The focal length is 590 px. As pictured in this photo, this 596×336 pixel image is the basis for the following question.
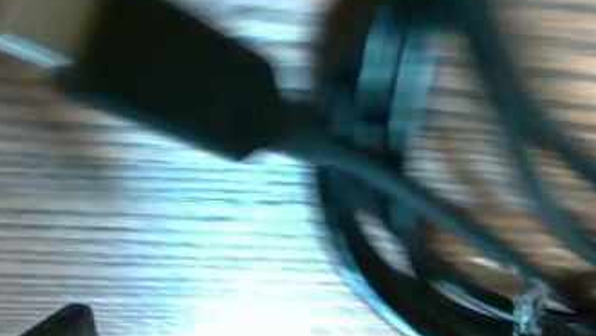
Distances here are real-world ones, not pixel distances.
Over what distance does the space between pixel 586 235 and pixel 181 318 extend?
0.298ft

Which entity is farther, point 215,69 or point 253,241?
point 253,241

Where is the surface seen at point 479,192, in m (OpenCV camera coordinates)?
(0.036, 0.005, 0.115)

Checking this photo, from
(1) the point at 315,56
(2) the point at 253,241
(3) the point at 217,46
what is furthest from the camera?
(2) the point at 253,241

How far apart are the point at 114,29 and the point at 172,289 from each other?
78mm

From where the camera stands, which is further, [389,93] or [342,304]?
[342,304]

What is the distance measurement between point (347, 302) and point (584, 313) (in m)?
0.060

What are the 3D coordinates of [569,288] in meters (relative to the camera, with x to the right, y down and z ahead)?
(0.064, 0.028, 0.138)

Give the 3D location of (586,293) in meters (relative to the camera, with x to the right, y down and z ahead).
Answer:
(0.069, 0.030, 0.140)

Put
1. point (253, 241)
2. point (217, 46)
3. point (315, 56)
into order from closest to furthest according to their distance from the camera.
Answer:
point (217, 46) < point (315, 56) < point (253, 241)

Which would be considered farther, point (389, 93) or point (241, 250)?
point (241, 250)

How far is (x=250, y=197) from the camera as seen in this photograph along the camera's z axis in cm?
11.1

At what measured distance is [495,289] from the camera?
136 millimetres

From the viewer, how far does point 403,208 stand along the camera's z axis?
0.114 metres

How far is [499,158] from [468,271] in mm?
33

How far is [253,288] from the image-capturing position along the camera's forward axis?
129 mm

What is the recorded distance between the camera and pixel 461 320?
0.136 meters

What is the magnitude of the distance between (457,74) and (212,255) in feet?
0.198

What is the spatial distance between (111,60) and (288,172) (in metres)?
0.051

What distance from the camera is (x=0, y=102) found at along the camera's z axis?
0.093 meters

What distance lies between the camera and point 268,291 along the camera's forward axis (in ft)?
0.428

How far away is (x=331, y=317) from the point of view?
13.9 centimetres

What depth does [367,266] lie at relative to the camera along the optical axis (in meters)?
0.123
